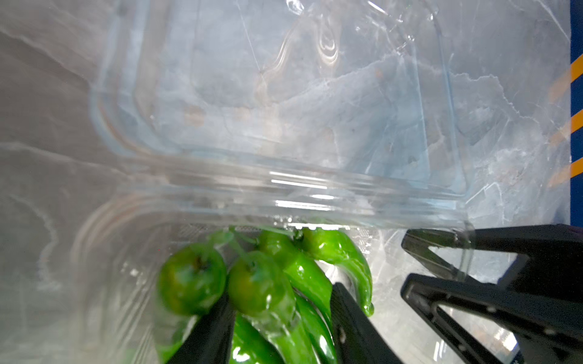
the container @ (x=272, y=112) distance from fingertips ... 9cm
lateral move to align with the pepper @ (x=260, y=290) ... left by 1cm
Tool tip up/down in camera frame to the pepper @ (x=260, y=290) ... up
